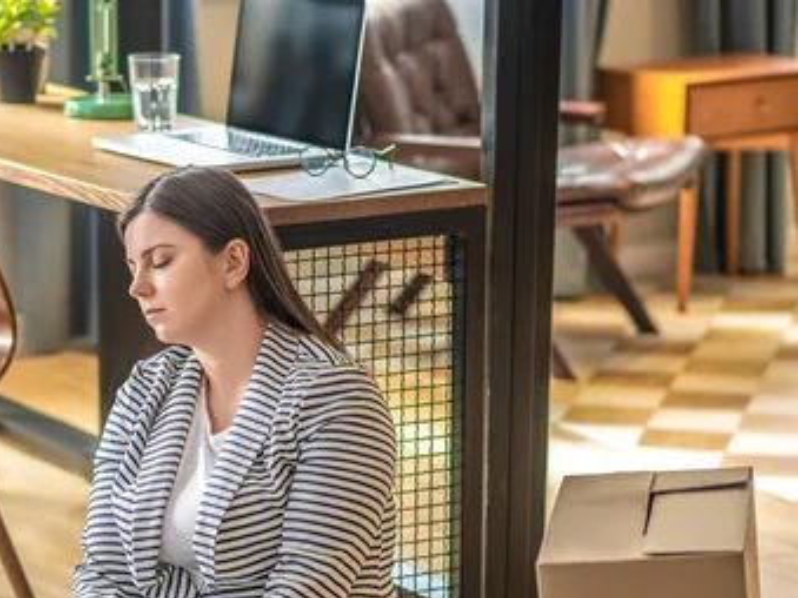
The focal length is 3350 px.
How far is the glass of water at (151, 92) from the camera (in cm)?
528.0
